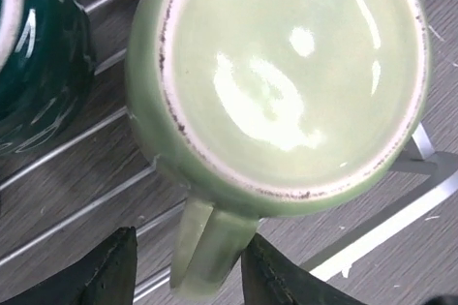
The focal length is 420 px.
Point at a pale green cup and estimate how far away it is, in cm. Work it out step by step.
Pixel: (278, 55)
Endpoints: (132, 126), (415, 126)
Size in pixels = 415 − 132 = 283 px
Physical size ≈ 7.6 cm
Distance = focal length × physical size ÷ size in pixels = 420 × 7.6 ÷ 283 = 11.3 cm
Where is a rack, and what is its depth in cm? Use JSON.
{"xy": [438, 165], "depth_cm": 17.0}
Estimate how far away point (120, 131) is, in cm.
23.0
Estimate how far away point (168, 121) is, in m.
0.102
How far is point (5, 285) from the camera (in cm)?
23.1
